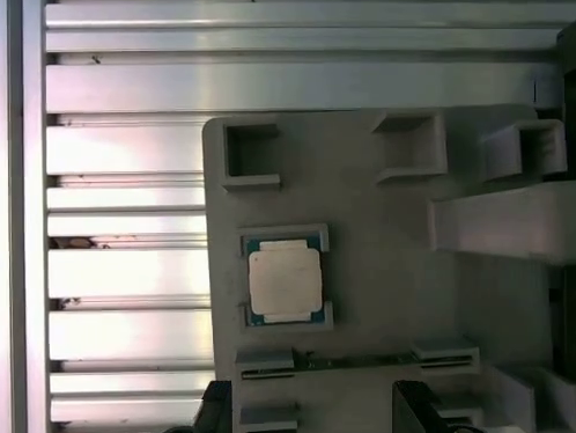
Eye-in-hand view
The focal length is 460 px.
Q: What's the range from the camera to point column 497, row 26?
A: 30 centimetres, roughly.
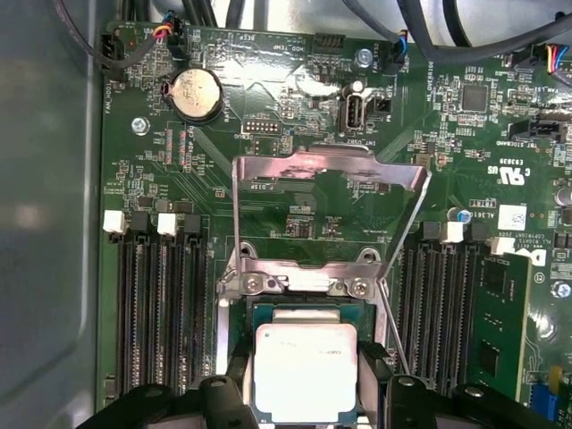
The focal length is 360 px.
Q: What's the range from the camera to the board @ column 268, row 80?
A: 15 centimetres, roughly.
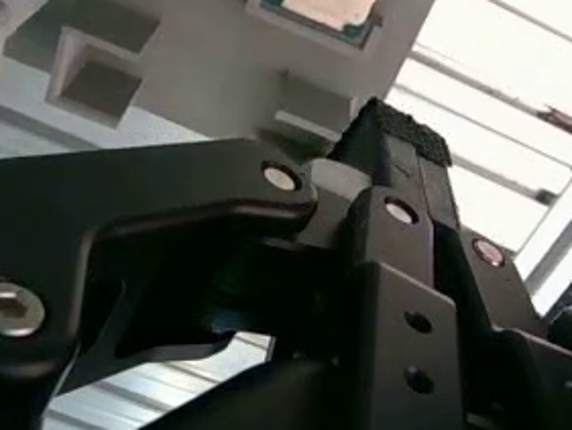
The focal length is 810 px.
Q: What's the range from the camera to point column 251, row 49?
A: 37 centimetres, roughly.
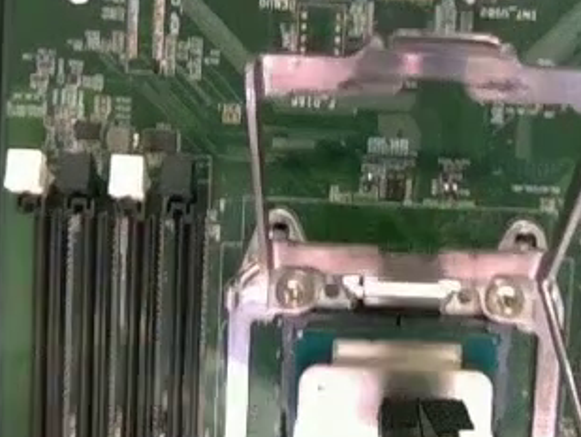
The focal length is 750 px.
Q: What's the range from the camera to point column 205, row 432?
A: 18 centimetres, roughly.
